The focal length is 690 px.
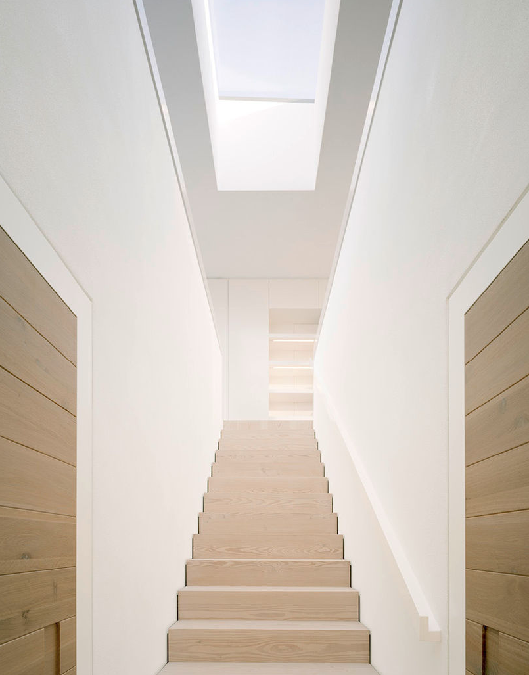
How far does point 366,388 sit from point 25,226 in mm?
2329

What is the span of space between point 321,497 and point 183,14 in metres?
3.07

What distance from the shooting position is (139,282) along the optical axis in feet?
8.58

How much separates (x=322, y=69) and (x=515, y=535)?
4657 millimetres

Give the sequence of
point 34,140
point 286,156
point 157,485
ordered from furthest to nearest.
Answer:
point 286,156 → point 157,485 → point 34,140

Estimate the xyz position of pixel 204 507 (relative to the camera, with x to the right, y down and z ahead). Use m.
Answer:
(-0.38, 1.07, 4.37)

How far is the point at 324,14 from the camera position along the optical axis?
501cm

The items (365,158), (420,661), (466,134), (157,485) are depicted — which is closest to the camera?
(466,134)

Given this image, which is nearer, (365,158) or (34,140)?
(34,140)

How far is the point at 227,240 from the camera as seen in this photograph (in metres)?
7.63

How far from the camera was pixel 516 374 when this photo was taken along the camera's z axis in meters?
1.50

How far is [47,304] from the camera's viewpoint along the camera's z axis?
156 centimetres

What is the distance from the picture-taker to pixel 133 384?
2.46 m

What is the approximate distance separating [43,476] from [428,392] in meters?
1.26

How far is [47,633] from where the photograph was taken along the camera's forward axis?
1513mm

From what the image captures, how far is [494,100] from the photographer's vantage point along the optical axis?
1.60 metres

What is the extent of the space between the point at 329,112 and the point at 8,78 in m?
4.01

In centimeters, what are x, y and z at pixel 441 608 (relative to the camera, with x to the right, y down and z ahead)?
(52, 79, 203)

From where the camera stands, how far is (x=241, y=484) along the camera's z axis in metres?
4.59

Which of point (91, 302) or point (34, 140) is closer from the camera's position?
point (34, 140)

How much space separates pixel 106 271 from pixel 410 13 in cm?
149

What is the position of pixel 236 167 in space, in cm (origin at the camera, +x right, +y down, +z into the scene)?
(-27, -161, 654)

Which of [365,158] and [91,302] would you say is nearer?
[91,302]
